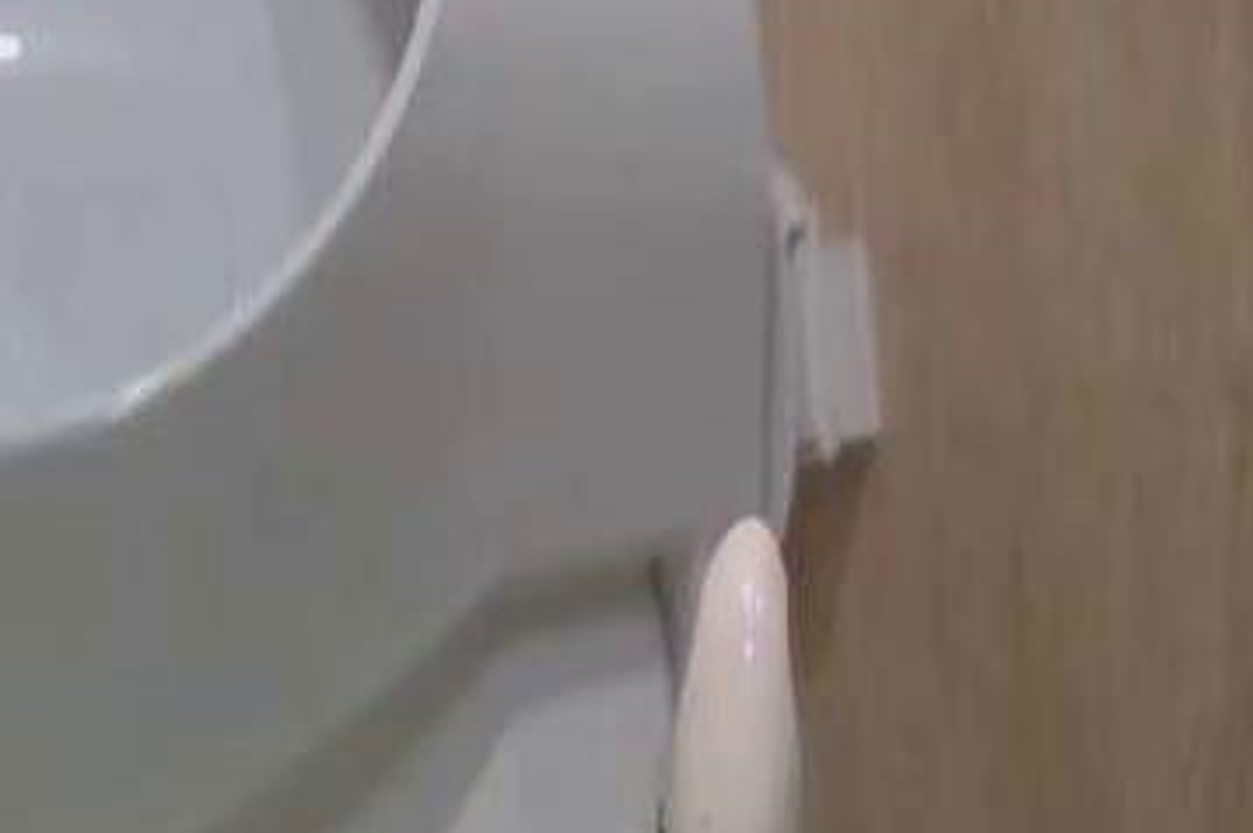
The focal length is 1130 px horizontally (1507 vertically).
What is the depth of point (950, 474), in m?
0.627
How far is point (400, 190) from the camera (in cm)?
23.4
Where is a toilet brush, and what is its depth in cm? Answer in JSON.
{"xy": [733, 761], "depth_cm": 17.5}
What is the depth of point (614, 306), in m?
0.269
